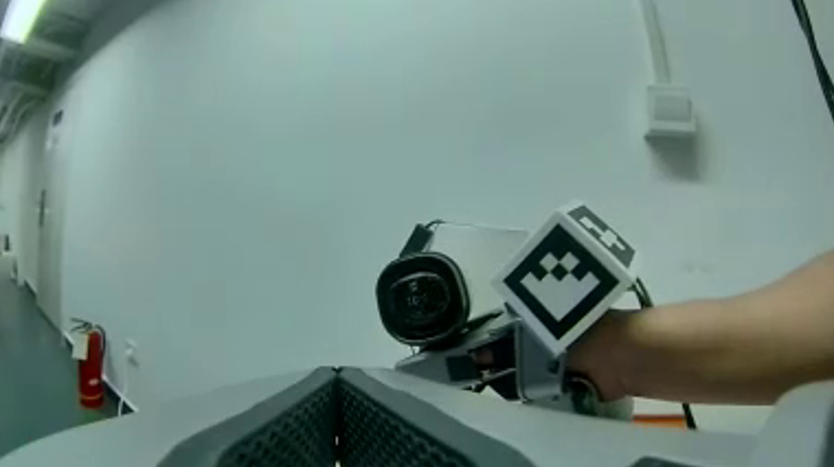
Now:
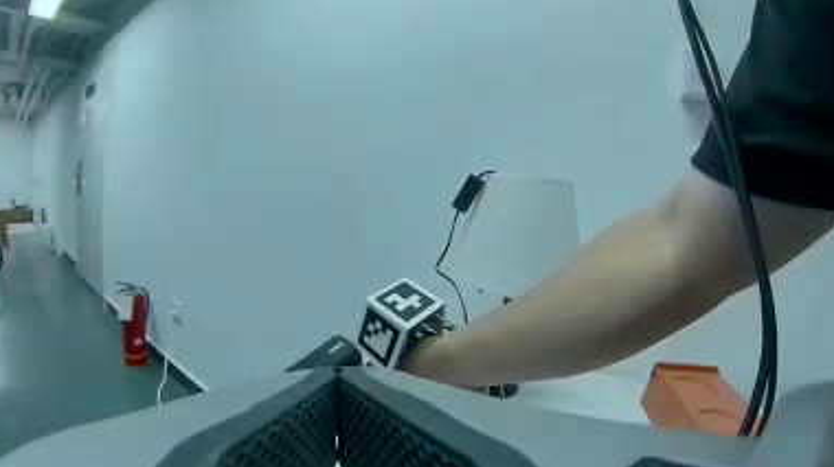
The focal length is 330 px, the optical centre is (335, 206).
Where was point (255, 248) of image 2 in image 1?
[211, 289]
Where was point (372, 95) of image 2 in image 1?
[328, 134]
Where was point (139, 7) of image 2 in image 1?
[110, 36]
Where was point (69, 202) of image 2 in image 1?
[31, 231]
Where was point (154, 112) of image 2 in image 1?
[117, 144]
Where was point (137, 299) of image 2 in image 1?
[92, 337]
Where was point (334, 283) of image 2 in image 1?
[290, 329]
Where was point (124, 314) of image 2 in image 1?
[79, 352]
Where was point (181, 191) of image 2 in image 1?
[139, 227]
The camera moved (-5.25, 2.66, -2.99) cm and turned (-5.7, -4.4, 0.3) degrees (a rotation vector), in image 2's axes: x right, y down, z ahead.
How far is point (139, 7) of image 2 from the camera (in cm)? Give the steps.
In image 1: (110, 36)
Lens distortion: too large to triangulate
Depth ~ 184.1 cm
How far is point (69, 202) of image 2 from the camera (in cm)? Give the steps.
In image 1: (31, 231)
Lens distortion: too large to triangulate
Depth ~ 285.6 cm
